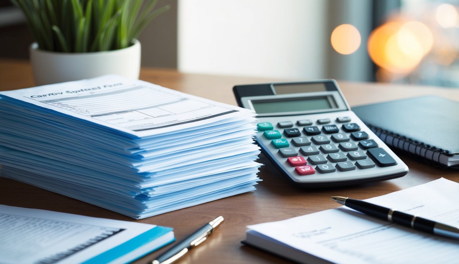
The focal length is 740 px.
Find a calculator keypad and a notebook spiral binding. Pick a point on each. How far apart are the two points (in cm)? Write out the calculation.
Calculator keypad: pixel (324, 145), depth: about 75.2 cm
Notebook spiral binding: pixel (408, 145), depth: about 78.9 cm
Gap across the image: about 9.4 cm
Depth gap = 78.9 - 75.2 = 3.7 cm
Distance = sqrt(gap across the image^2 + depth gap^2) = sqrt(9.4^2 + 3.7^2) = 10.1 cm
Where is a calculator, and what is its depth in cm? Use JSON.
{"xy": [316, 134], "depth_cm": 77.2}
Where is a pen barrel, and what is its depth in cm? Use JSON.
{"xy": [368, 208], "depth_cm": 65.3}
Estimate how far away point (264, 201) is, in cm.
70.3
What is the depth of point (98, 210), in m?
0.674
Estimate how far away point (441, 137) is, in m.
0.789
